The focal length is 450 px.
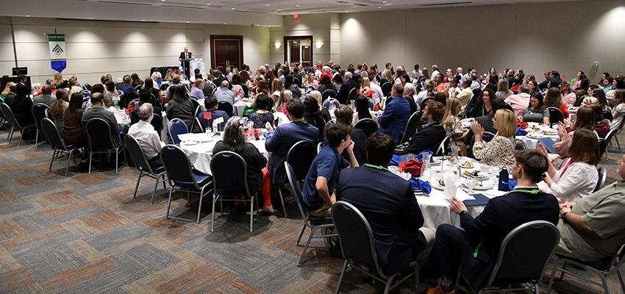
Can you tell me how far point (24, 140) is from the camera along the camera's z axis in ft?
31.1

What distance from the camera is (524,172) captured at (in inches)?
107

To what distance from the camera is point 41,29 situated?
14.4 meters

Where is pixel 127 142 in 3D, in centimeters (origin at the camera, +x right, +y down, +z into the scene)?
(-215, -5, 524)

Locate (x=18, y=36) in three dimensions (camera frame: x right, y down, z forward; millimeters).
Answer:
(-9112, -3424, 13953)

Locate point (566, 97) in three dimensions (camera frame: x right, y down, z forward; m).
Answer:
(5.26, -1.03, 9.34)

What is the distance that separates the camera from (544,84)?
11.8m

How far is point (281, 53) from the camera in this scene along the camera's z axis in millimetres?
21609

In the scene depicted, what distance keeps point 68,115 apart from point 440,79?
365 inches

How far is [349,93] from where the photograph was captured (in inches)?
393

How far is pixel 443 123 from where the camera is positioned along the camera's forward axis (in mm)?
5680

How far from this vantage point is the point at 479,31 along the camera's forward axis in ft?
53.7

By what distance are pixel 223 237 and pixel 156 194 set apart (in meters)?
1.77

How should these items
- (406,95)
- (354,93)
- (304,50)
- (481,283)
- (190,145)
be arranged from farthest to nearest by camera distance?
(304,50)
(354,93)
(406,95)
(190,145)
(481,283)

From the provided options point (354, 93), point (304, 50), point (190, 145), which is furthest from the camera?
point (304, 50)

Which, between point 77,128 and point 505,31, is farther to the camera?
point 505,31

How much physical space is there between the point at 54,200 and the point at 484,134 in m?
5.45

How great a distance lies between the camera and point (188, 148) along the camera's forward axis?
17.1 ft

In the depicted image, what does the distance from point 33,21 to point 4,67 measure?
67.0 inches

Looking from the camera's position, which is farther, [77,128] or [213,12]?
[213,12]

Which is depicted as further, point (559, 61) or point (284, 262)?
point (559, 61)

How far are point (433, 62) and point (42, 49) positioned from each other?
1384cm

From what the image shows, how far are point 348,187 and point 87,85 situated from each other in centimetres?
1213
